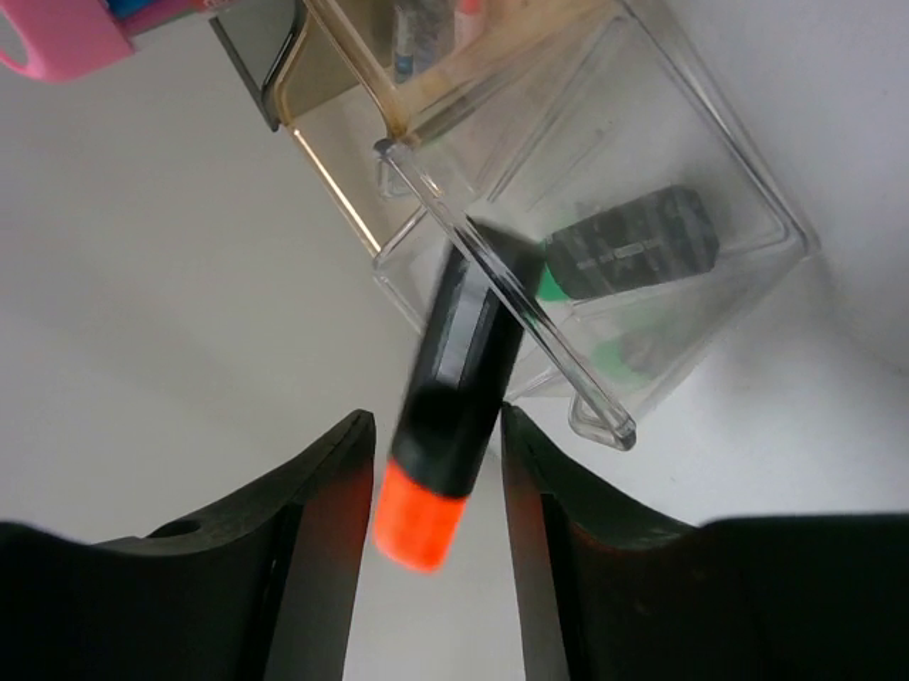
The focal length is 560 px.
Q1. Project the fingertip-to-green-tipped marker at (625, 250) vector onto the approach axis: how long is it (centimeters)? Digits only.
A1. 4.8

Q2. How far should you strafe to line up with the pink-capped bottle (centimeters)? Digits only. Count right as positive.
A2. -12.9

Q3. Checking alignment with the green-tipped marker at (625, 250): does the arm go left or right?
A3. right

Q4. How much more must the gripper move forward for its fingers to be level with the pink-capped bottle (centimeters)? Digits only.
A4. 11.9

Q5. How far are the pincers' tips from the black orange-tipped marker at (452, 389) (centimeters)? Digits only.
A5. 1.6

